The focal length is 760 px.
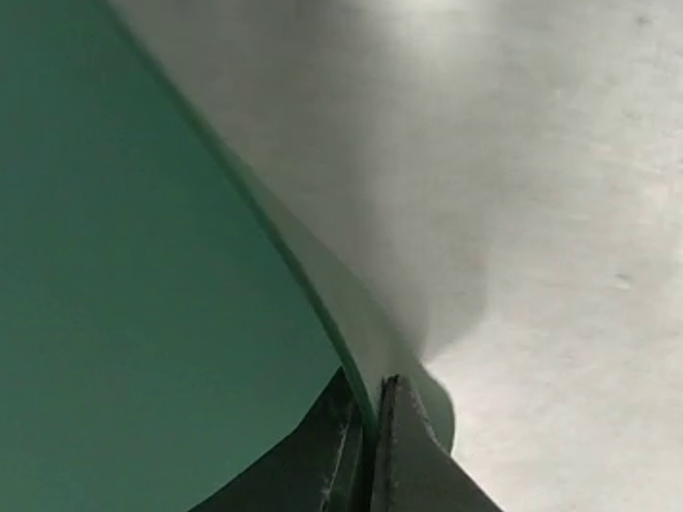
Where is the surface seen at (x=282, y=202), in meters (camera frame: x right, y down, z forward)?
(-0.017, -0.015, 0.224)

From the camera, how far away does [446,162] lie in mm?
212

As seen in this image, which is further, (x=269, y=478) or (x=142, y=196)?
(x=142, y=196)

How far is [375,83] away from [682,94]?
0.08 m

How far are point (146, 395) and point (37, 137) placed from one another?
0.08 m

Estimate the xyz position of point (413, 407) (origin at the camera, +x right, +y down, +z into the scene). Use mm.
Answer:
(12, 24, 119)

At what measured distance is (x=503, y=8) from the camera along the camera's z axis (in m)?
0.20

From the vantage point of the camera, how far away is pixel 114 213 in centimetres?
22.0

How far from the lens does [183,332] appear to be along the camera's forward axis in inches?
8.83

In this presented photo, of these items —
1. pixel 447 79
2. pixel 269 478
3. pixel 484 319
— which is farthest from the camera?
pixel 484 319

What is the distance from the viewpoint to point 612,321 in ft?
0.71

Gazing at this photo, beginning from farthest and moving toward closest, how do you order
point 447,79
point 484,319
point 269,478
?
point 484,319 > point 447,79 > point 269,478

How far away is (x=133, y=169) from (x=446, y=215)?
0.289 ft

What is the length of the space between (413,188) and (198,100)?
0.07 metres

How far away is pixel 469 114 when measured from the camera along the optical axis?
0.21 metres

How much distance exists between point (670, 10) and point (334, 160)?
0.10 m

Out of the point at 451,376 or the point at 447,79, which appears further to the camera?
the point at 451,376

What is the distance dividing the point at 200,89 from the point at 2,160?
6.0cm

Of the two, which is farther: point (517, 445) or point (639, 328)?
point (517, 445)

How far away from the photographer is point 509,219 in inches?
8.42

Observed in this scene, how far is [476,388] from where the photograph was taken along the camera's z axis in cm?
23.3

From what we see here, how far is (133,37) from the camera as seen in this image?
0.21 metres

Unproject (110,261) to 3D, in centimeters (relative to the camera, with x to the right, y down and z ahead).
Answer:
(-6.6, 0.2, 22.4)
